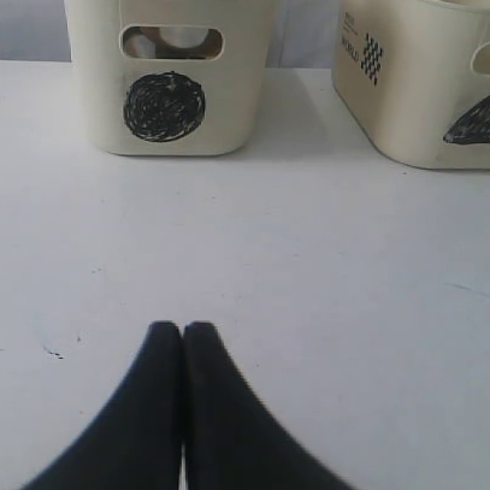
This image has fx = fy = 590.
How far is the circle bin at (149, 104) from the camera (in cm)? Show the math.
Actual size ~ 15.5 cm
Opposite edges: (71, 49), (267, 49)
Size in the image = 267 - 71 = 196 px
Distance from the camera = focal length * actual size / size in the image = 590 * 15.5 / 196 = 46.7 cm
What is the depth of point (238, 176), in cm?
49.7
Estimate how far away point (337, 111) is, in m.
0.61
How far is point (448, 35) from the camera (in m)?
0.43
